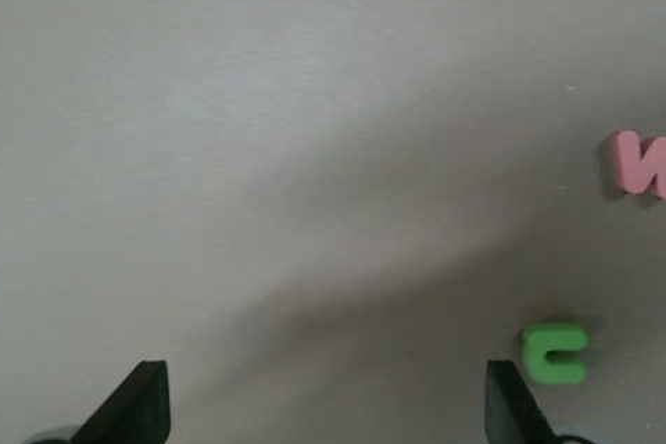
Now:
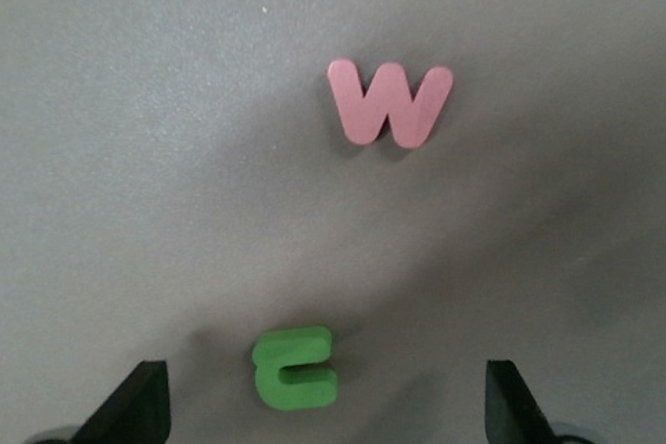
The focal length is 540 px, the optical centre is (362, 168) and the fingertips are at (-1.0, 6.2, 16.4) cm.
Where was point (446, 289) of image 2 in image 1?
out of view
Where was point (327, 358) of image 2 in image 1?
[581, 348]
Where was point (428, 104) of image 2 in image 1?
out of view
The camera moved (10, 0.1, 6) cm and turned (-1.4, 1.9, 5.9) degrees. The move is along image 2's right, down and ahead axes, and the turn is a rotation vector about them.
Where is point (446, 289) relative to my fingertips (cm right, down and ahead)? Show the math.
Same point in image 1: out of view, so can't triangulate
Estimated depth ≈ 16.9 cm
Right of the camera = (x - centre x) · depth / focal length = (446 - 362) · 16.9 / 540 = 2.6 cm
Down from the camera = (y - centre y) · depth / focal length = (289 - 168) · 16.9 / 540 = 3.8 cm
Offset = (right, down, depth) - fingertips = (2.6, 3.8, 16.9) - (-1.0, 6.2, 16.4) = (3.6, -2.4, 0.5) cm
Between the fingers? no
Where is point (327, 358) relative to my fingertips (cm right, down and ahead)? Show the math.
Same point in image 1: (581, 348)
Lens distortion: small
With the camera's turn undone = (581, 348) rotated by (1.4, -1.9, -5.9) degrees = (575, 309)
Parallax in x = 575 - 327 = 248 px
Pixels from centre = 575 - 362 = 213 px
Depth = (focal length · move right - pixels from centre · move ahead) / parallax = (540 · 10 - 213 · 6) / 248 = (5400 - 1278) / 248 = 4122 / 248 = 16.6 cm
Right of the camera = (x - centre x) · depth / focal length = (327 - 362) · 16.6 / 540 = -1.1 cm
Down from the camera = (y - centre y) · depth / focal length = (358 - 168) · 16.6 / 540 = 5.8 cm
Offset = (right, down, depth) - fingertips = (-1.1, 5.8, 16.6) - (-1.0, 6.2, 16.4) = (-0.1, -0.4, 0.2) cm
Between the fingers? yes
